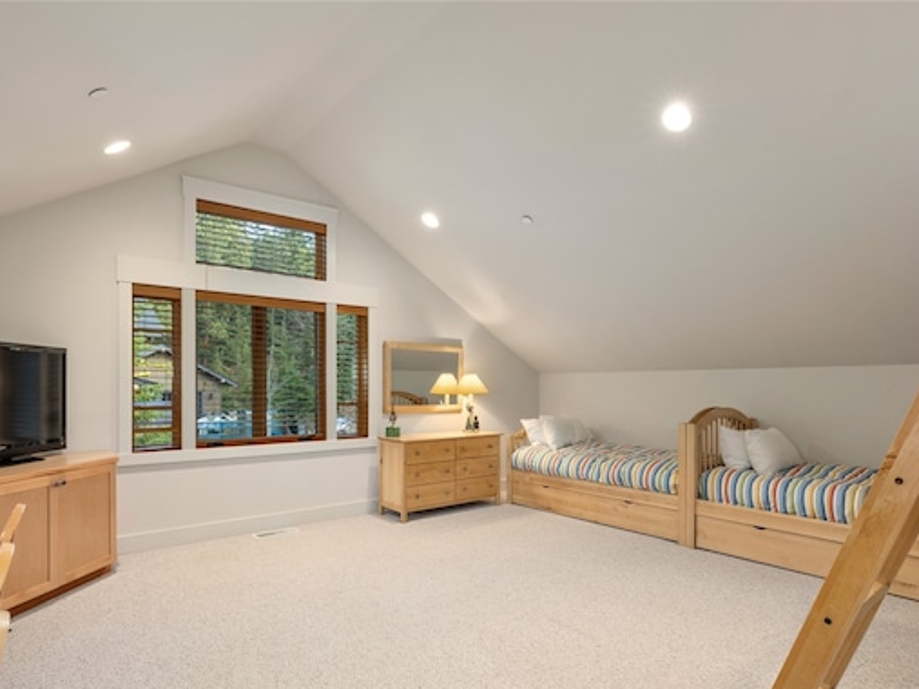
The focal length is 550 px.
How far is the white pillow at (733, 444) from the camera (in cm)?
400.8
